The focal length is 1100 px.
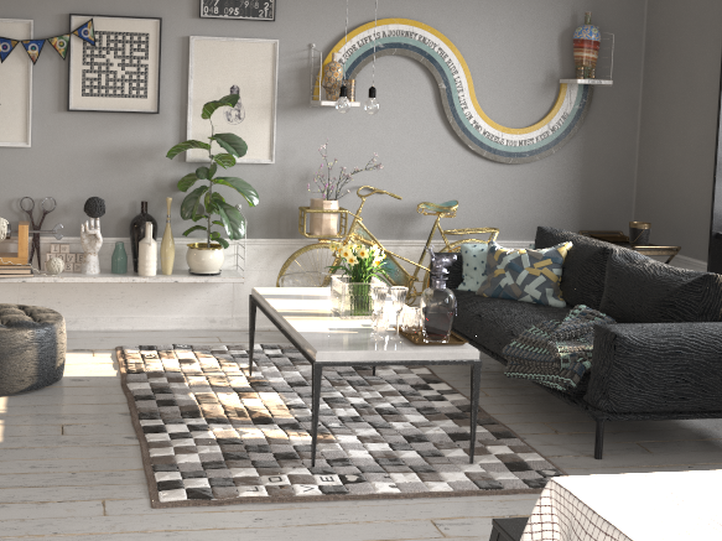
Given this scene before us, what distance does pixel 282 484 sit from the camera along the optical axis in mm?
4375

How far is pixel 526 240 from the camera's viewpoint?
25.2 ft

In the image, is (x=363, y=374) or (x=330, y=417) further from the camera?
(x=363, y=374)

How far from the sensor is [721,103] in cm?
682

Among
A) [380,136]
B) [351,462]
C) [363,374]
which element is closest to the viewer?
[351,462]

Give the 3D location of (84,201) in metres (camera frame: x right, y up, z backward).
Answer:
(-1.74, 0.43, -6.80)

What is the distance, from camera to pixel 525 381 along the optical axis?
628 cm

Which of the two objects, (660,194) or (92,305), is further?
(660,194)

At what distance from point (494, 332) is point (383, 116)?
6.39 feet

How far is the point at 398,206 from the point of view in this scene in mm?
7393

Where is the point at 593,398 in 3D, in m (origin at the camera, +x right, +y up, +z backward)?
(1.02, -0.55, -5.02)

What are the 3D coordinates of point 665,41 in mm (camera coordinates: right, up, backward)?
(2031, 1536, -7439)

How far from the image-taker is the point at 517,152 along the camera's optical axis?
7.53 m

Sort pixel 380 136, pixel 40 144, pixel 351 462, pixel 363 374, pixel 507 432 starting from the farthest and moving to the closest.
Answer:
pixel 380 136 > pixel 40 144 > pixel 363 374 > pixel 507 432 > pixel 351 462

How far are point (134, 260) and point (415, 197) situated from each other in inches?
76.1

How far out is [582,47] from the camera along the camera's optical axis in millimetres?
7395

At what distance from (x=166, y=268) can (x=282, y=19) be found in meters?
1.77

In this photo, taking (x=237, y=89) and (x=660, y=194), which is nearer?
(x=237, y=89)

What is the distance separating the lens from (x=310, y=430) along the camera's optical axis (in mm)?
5111

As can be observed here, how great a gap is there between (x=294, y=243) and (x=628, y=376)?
9.38ft

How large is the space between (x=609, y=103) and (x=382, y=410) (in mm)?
3302

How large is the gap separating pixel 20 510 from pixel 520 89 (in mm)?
4696

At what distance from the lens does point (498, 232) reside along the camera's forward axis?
7.38 metres
